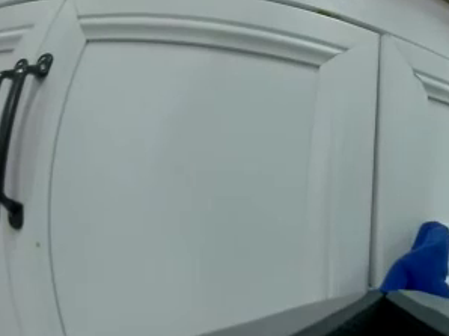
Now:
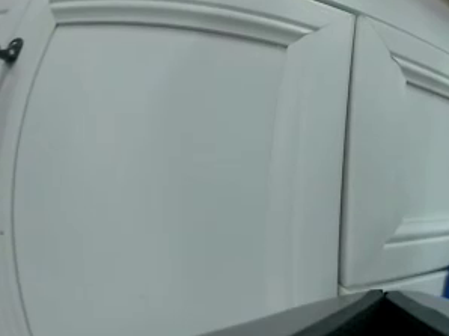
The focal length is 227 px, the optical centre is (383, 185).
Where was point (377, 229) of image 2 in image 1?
[403, 237]
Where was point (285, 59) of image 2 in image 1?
[317, 79]
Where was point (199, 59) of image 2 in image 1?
[237, 79]
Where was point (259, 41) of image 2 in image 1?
[293, 61]
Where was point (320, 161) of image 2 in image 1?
[353, 174]
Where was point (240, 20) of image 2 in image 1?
[274, 41]
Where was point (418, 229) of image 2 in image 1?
hidden
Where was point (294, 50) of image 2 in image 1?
[325, 70]
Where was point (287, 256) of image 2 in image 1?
[324, 261]
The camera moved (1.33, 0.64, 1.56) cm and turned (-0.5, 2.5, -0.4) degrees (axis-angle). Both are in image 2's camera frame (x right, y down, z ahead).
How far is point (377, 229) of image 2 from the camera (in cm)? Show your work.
Same point in image 1: (403, 237)
Lens distortion: small
Corrected for the turn = (403, 237) rotated by (0.5, -2.5, 0.4) degrees = (393, 235)
Disparity in x = 393 − 377 = 16 px
Pixels from centre = 393 − 383 = 10 px
Depth = (focal length × move right − pixels from centre × move ahead) ÷ disparity = (227 × 1.33 − 10 × 1.56) ÷ 16 = (301.91 − 15.6) ÷ 16 = 286.31 ÷ 16 = 17.9 cm
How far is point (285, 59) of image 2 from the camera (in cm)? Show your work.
Same point in image 1: (317, 79)
Lens distortion: too large to triangulate
Depth by eye ≈ 14.1 cm
